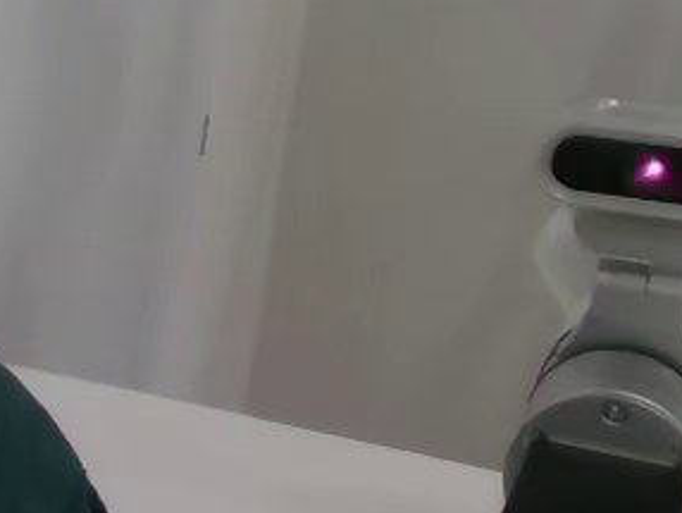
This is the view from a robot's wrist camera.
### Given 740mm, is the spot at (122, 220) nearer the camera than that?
No

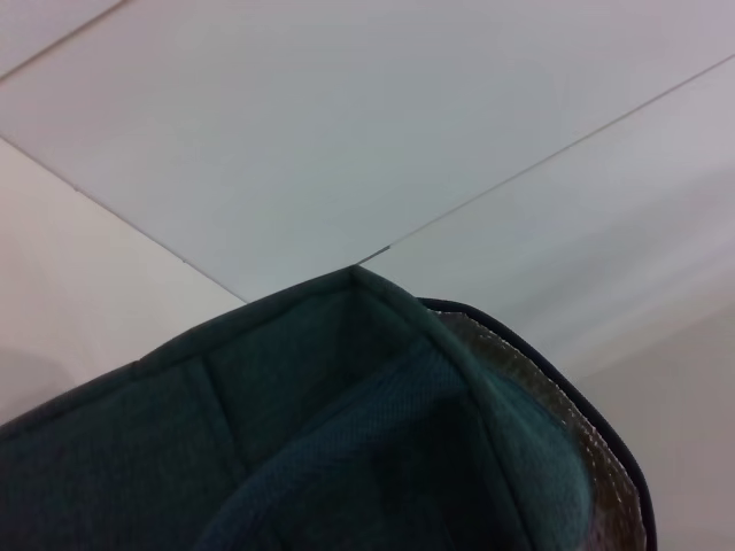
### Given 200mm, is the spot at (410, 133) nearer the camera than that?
No

